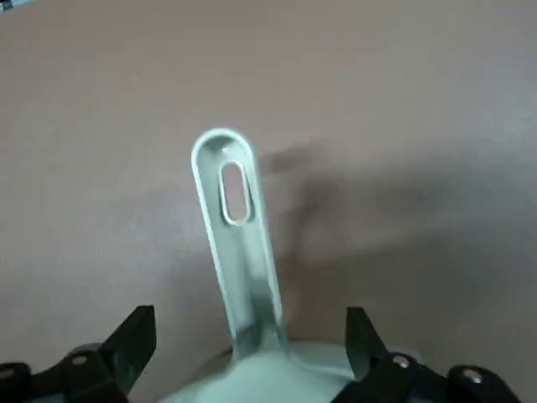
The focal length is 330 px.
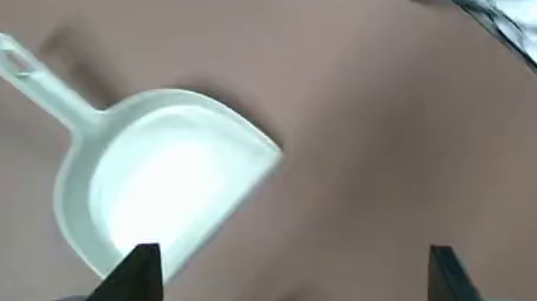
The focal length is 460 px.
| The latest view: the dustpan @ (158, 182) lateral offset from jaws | left 7 inches |
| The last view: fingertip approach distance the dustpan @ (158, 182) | 14 inches |
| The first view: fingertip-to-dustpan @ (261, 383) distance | 3 inches |
